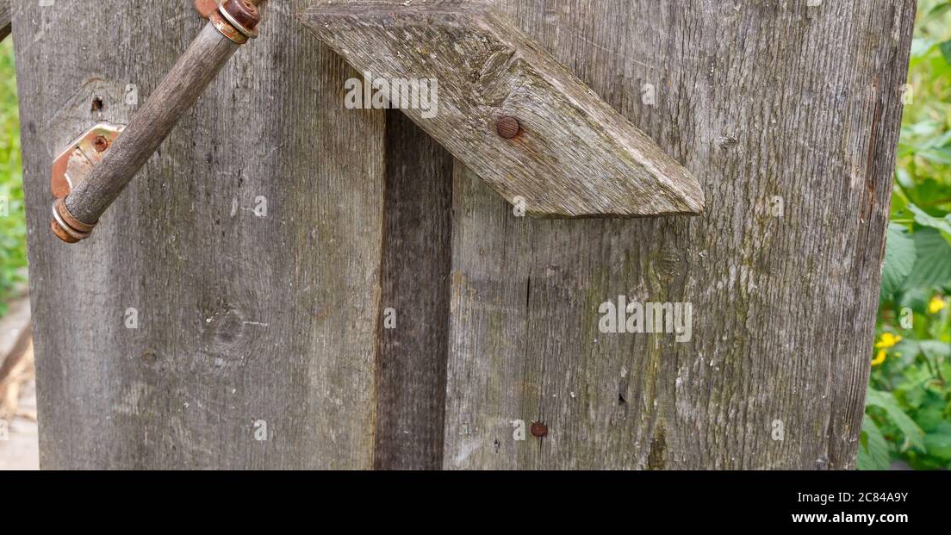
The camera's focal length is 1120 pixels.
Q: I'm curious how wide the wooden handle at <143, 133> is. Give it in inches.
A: 0.7 inches
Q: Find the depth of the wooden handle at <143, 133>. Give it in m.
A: 0.553 meters
